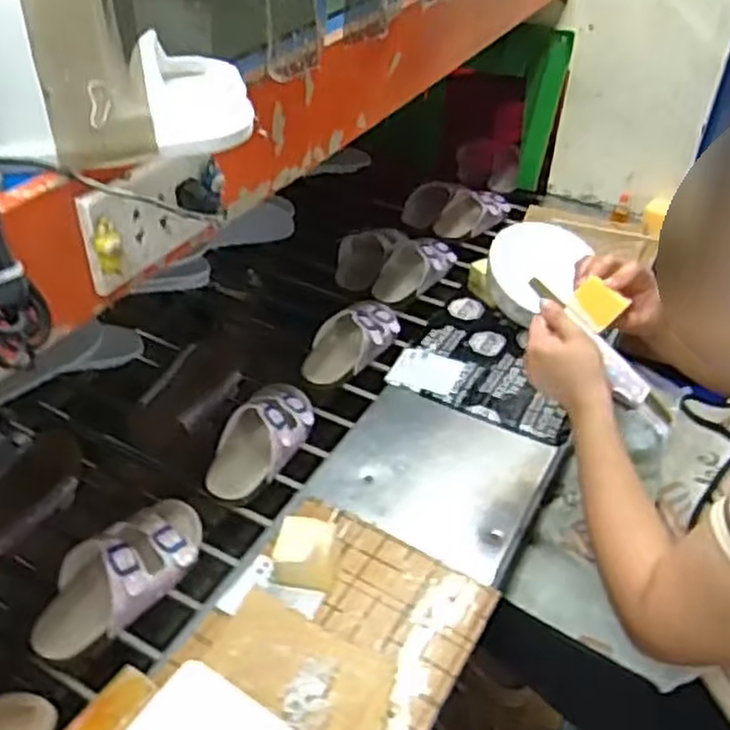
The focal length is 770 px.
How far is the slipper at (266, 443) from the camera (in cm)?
96.2
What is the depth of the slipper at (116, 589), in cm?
79.3
